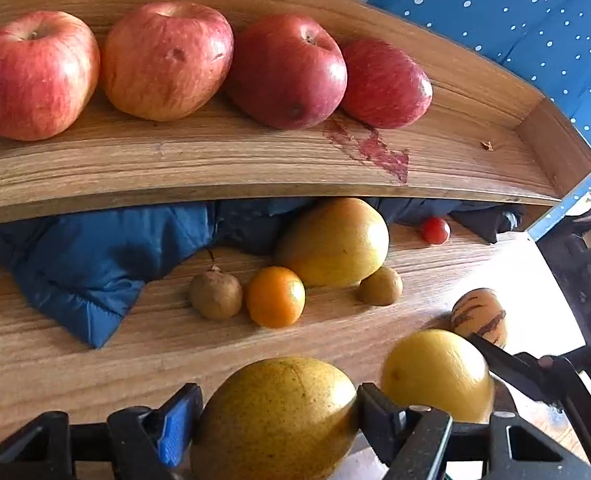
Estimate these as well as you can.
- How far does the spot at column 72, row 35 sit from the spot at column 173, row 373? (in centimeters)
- roughly 17 cm
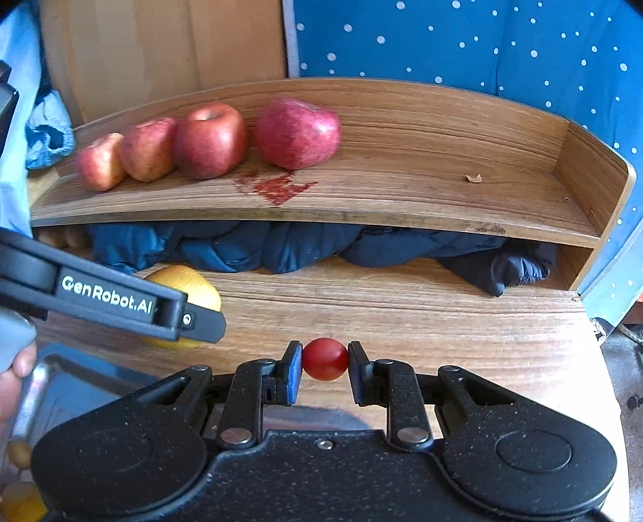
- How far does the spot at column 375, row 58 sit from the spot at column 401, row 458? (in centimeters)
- roughly 28 cm
